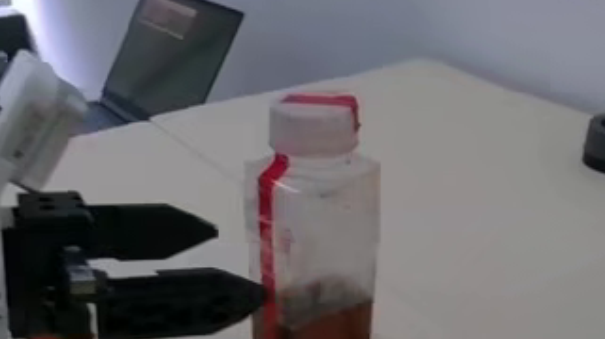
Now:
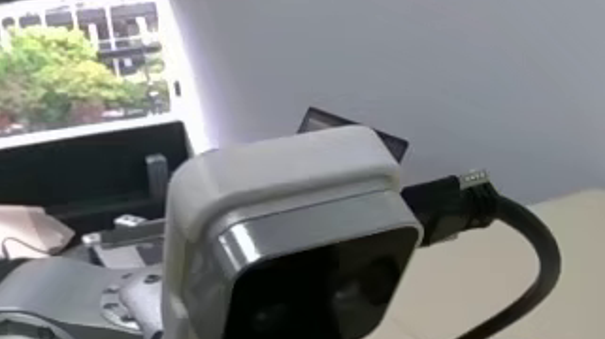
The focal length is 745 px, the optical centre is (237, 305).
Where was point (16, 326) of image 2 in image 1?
moved
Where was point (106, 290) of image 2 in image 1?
moved
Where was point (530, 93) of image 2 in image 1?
out of view
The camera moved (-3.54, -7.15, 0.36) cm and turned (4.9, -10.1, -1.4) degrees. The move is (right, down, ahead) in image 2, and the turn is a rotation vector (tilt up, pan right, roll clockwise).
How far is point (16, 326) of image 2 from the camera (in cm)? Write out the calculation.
Match in image 1: it moved, so can't triangulate
Estimated depth ≈ 21.8 cm
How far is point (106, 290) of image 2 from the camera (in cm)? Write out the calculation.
Match in image 1: it moved, so can't triangulate
Estimated depth ≈ 23.4 cm
